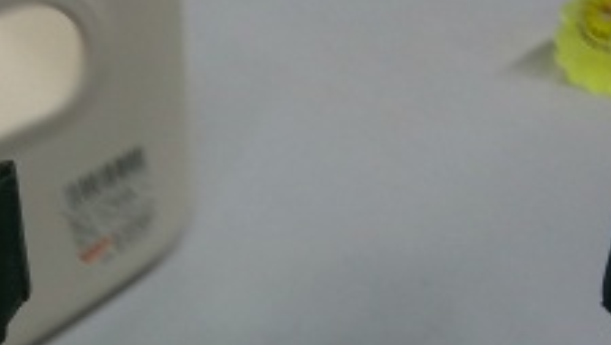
What's the as-the-crow-flies distance from the spot at pixel (128, 52) to the bin wall at pixel (118, 202)? (Unit: cm) Round it.
Answer: 5
Do you think the spot at pixel (582, 316) or the spot at pixel (23, 327) is closer to the camera?
Answer: spot at pixel (23, 327)
is the spot at pixel (153, 330) closer than 40 centimetres to the camera
Answer: Yes.
Estimate how far from the lens the bin wall at pixel (118, 202) is. (Unit: cm) Round it.
Answer: 17
Check whether the distance from the camera to the spot at pixel (291, 186) is below 40 centimetres.
Answer: Yes.
Can you see whether the spot at pixel (9, 50) or the spot at pixel (85, 232) is farther from the camera?
Answer: spot at pixel (9, 50)
